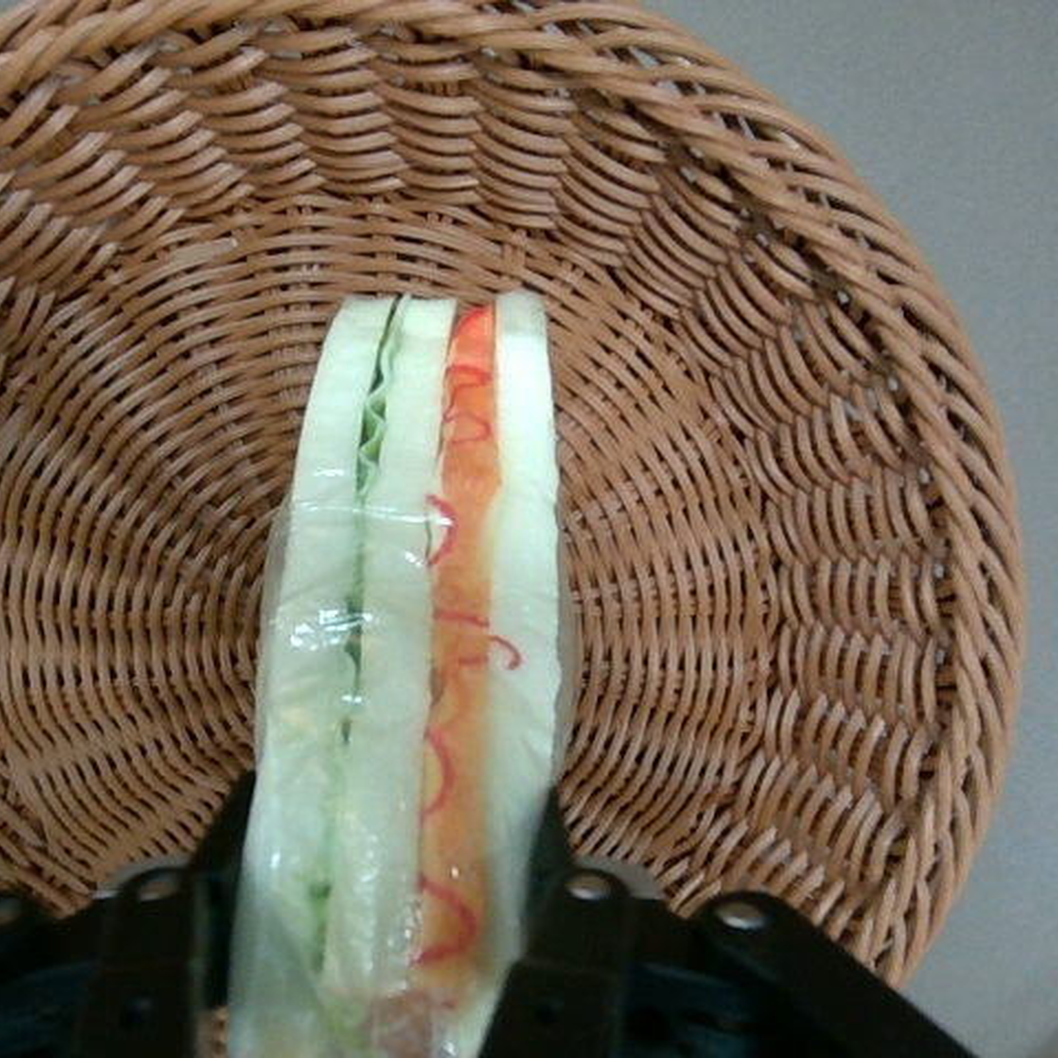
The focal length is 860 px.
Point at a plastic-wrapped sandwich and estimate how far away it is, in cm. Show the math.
Position in the image: (404, 686)
Opposite edges: (260, 665), (570, 692)
Size in pixels = √((570 − 260)² + (692 − 665)²) = 311 px
Actual size ≈ 5.2 cm
Depth = focal length × actual size / size in pixels = 860 × 5.2 / 311 = 14.4 cm
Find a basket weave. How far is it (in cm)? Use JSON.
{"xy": [20, 554], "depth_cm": 22.3}
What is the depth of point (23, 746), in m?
0.232
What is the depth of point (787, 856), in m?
0.215
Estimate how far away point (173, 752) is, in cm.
23.2
